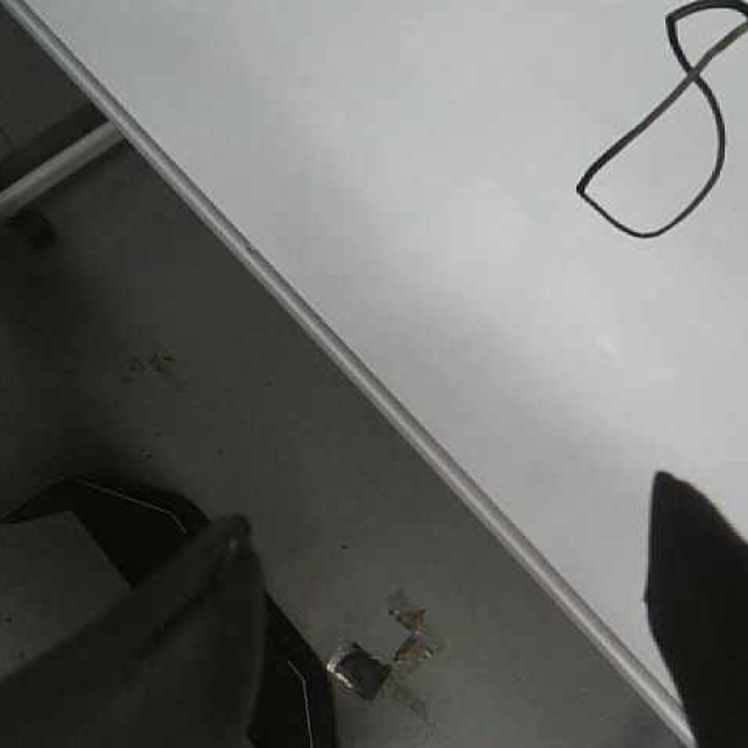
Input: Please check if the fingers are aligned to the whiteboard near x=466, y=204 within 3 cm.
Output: yep
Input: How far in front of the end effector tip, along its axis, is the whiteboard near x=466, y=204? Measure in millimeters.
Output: 277
